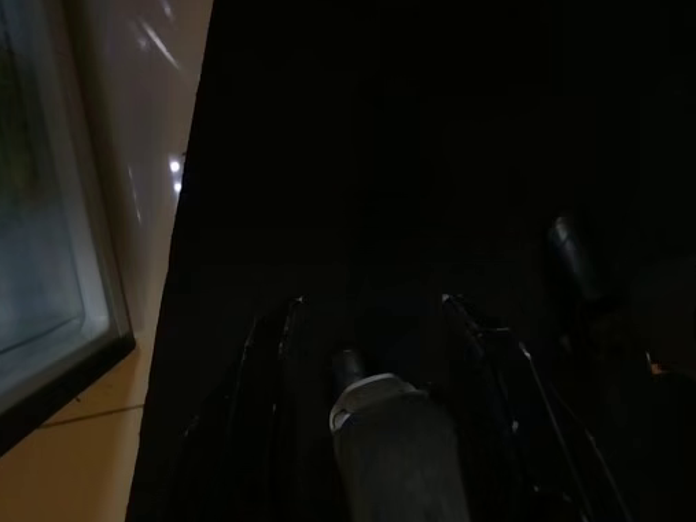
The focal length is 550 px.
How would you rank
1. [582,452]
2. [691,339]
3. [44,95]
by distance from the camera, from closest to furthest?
1. [582,452]
2. [691,339]
3. [44,95]

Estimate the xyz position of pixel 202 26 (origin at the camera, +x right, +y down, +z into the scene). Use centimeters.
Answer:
(-16.7, -27.0, 61.9)

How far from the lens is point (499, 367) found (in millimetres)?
81

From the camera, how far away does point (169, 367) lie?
25.22 inches

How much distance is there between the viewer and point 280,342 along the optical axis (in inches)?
3.51

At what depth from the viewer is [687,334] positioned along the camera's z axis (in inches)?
13.11

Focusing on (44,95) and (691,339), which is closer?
(691,339)

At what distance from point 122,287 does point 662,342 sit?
53.0 cm

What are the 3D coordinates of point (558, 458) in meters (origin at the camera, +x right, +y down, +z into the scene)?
(0.026, 0.025, 0.069)

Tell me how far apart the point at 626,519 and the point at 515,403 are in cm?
1.8

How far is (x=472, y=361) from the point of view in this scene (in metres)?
0.085

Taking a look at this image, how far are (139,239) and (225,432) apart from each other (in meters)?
0.593

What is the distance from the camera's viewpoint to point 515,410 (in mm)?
74

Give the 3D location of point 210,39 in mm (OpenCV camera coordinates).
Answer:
(-160, -259, 628)

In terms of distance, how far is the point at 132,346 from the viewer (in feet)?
2.044

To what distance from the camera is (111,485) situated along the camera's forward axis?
0.668 metres

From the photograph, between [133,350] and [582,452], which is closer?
[582,452]

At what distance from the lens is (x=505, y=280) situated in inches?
25.88

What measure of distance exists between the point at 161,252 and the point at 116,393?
18.7 cm

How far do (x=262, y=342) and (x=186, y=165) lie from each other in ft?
1.889

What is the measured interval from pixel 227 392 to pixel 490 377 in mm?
38

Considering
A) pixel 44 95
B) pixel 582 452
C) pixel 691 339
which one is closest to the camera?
pixel 582 452
